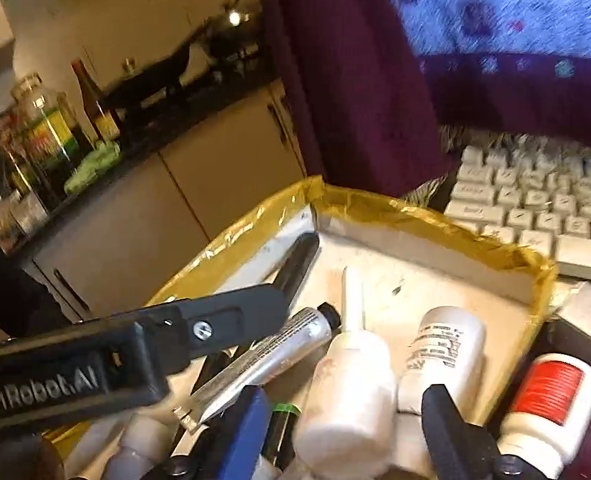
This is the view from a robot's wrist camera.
Comparing how far the spot at pixel column 343, row 35 and the spot at pixel column 397, row 444 are from the camera, the farther is the spot at pixel column 343, row 35.
In terms of distance to the camera, between the spot at pixel column 251, row 96 and the spot at pixel column 365, row 439 the larger belongs to the spot at pixel column 251, row 96.
The distance from the camera to the spot at pixel column 142, row 97 is 102 centimeters.
The spot at pixel column 279, row 421 appears at a camera distance of 17 centimeters.
In this image, the depth of the spot at pixel column 293, row 181 is roughly 115 centimeters.
The distance from the spot at pixel column 293, row 181 to the spot at pixel column 343, row 35 is 94 centimeters.
